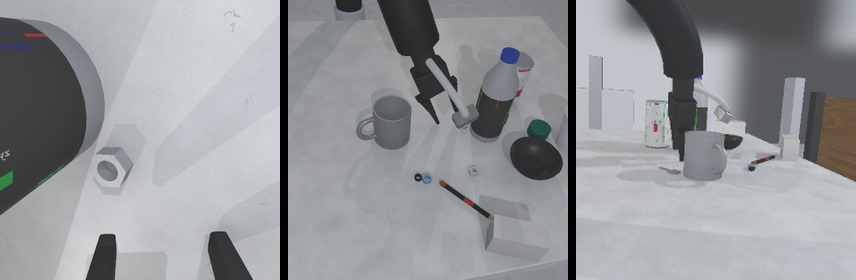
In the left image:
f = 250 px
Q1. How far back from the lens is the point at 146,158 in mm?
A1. around 111 mm

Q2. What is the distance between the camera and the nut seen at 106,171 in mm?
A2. around 118 mm

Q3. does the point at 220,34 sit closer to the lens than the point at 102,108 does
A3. yes

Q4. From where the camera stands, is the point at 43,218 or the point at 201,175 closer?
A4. the point at 201,175

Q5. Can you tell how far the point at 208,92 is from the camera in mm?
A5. around 91 mm

